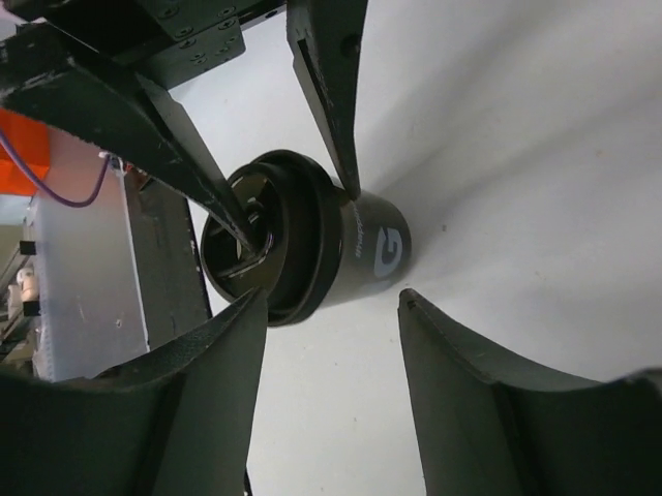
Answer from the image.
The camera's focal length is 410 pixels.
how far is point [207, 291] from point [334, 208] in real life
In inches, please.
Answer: Roughly 10.3 in.
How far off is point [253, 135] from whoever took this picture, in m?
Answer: Roughly 0.363 m.
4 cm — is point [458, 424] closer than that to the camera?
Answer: Nope.
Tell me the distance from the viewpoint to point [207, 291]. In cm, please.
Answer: Roughly 39.7 cm.
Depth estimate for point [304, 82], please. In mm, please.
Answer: Roughly 165 mm.
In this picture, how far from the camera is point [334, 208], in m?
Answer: Roughly 0.176 m.
